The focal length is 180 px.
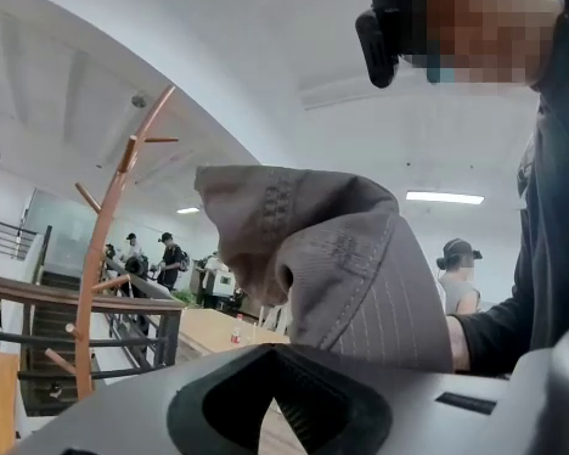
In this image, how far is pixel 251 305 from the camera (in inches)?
176.16

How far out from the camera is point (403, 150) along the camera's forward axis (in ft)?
7.766

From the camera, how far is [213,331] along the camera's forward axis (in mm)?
1186

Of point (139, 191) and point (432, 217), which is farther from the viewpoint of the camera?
point (139, 191)

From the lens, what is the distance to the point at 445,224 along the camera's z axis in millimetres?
2974

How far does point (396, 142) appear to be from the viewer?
2288mm

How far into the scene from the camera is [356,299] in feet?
0.335

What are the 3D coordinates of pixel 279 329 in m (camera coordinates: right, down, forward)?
(-0.096, 1.937, 3.164)

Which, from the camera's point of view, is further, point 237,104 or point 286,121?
point 286,121

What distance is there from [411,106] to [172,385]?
269.3 cm

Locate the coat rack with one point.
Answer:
[93, 268]

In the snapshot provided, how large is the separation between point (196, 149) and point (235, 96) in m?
2.546

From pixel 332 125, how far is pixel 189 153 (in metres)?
2.826

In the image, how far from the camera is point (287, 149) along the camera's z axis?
6.186ft

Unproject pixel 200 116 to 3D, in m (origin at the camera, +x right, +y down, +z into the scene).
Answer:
(-0.506, -0.699, 1.002)

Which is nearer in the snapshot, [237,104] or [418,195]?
[237,104]

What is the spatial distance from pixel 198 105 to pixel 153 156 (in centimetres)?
372.9

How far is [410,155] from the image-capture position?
2.404 m

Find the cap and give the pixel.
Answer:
(350,271)
